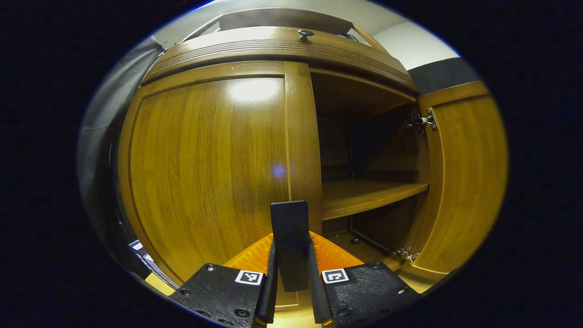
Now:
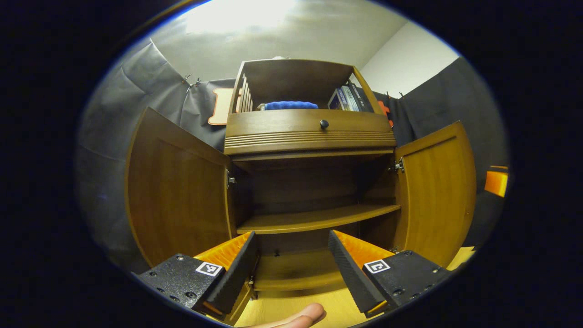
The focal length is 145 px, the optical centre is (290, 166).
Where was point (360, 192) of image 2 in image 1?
[357, 164]
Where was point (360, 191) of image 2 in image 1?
[358, 162]
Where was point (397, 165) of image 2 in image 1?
[424, 119]
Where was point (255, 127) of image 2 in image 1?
[197, 44]
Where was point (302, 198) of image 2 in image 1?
hidden
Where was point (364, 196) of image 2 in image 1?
[364, 169]
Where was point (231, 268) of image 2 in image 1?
on the gripper
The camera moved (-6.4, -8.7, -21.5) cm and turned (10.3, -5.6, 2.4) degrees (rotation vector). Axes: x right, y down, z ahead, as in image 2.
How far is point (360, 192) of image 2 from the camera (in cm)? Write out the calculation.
Match in image 1: (357, 164)
Lens distortion: too large to triangulate
Depth by eye ≈ 68.4 cm
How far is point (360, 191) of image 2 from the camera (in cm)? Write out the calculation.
Match in image 1: (358, 162)
Lens distortion: too large to triangulate
Depth by eye ≈ 67.8 cm
